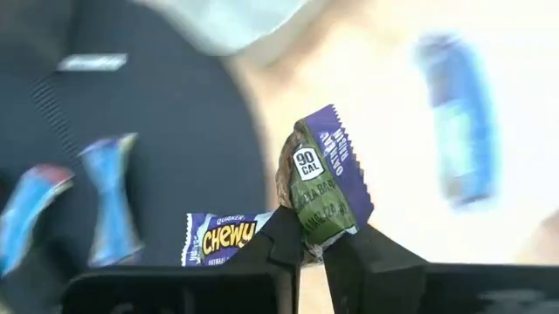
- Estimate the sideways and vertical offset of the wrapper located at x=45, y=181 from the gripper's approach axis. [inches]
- Left 9.7in and down 2.5in.
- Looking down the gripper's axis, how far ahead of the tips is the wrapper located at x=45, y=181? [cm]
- Approximately 15.7cm.
